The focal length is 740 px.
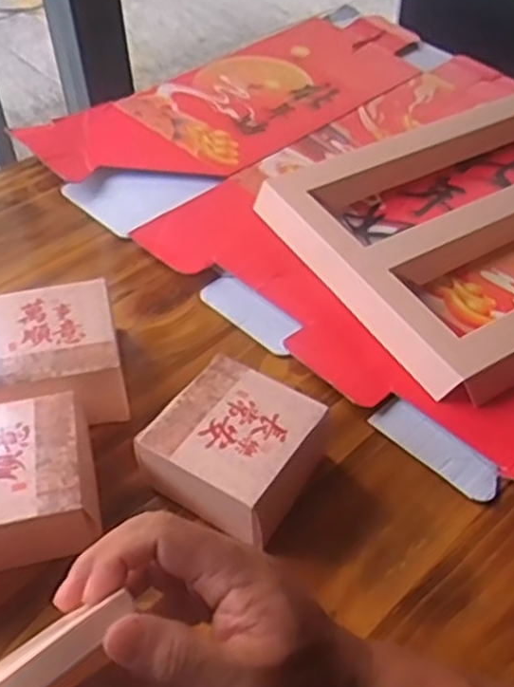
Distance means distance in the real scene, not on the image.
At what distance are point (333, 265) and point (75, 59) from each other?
740 mm

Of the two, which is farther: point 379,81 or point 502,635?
point 379,81

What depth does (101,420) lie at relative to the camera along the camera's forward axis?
0.517 m

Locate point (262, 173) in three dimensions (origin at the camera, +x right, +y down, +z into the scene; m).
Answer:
(0.006, -0.164, 0.714)

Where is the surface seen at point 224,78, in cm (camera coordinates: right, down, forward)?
(-3.5, -29.9, 83.9)

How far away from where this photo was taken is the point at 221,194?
2.271ft

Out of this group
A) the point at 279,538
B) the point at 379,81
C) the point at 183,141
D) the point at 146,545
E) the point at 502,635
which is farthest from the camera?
the point at 379,81

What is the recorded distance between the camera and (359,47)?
89.2cm

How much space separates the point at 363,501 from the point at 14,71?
2.430m

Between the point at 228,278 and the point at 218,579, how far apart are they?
0.332 metres

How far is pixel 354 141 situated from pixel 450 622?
19.88 inches

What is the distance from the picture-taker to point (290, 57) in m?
0.868

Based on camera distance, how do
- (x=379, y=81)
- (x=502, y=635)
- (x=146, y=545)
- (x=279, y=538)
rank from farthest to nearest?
1. (x=379, y=81)
2. (x=279, y=538)
3. (x=502, y=635)
4. (x=146, y=545)

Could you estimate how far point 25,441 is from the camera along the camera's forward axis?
45.4 centimetres

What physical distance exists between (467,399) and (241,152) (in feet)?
1.185

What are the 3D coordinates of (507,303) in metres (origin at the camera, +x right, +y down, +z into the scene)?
(0.210, -0.034, 0.596)

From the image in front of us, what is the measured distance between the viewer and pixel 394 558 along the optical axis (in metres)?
0.453

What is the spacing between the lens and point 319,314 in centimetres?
58.2

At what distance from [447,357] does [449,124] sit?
0.365m

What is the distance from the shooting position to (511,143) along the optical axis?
0.768m

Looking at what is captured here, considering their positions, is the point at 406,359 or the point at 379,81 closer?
the point at 406,359

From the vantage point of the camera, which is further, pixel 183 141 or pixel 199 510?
pixel 183 141

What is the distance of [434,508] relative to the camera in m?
0.472
